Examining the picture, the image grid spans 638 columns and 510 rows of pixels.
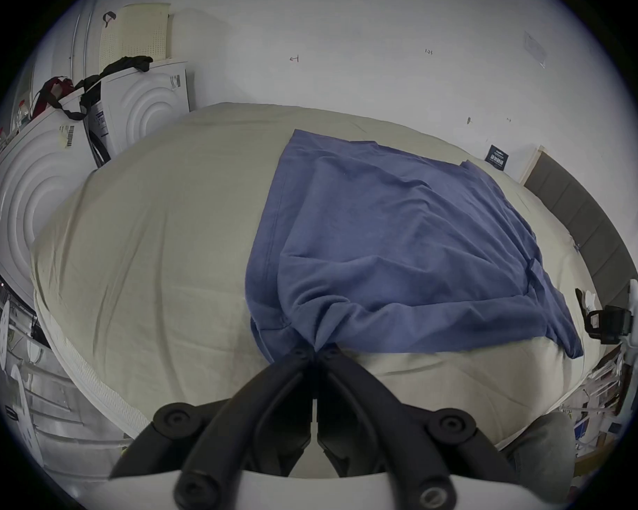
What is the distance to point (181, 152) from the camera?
0.34 meters

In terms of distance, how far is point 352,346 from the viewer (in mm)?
132

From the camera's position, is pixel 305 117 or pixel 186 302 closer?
pixel 186 302

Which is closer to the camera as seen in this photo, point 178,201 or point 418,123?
point 178,201

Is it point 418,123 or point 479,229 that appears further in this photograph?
point 418,123

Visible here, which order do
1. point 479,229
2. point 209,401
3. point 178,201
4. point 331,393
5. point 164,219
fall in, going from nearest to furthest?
point 331,393, point 209,401, point 164,219, point 178,201, point 479,229

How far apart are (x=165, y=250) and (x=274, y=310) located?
0.15m

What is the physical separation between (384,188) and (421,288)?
18.2cm

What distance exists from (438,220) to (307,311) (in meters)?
0.23

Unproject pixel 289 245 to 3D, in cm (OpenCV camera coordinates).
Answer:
(-2.9, -1.0, 19.2)

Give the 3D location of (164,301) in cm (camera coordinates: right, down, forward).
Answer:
(-14.6, 4.4, 14.6)

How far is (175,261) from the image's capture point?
17.6cm

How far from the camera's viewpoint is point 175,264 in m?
0.17

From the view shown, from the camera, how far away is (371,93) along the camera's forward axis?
75.6 cm

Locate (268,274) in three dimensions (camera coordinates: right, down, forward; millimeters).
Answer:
(-46, 18, 175)

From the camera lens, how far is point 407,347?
136mm

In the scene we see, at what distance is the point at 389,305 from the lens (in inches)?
5.85

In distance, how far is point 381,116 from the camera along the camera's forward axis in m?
0.84

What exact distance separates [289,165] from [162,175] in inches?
9.95

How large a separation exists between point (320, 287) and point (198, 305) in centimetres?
10.9

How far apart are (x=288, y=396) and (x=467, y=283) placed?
21.0 centimetres

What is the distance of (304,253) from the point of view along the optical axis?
186mm

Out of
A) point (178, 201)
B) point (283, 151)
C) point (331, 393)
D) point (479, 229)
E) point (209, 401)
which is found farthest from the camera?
point (283, 151)
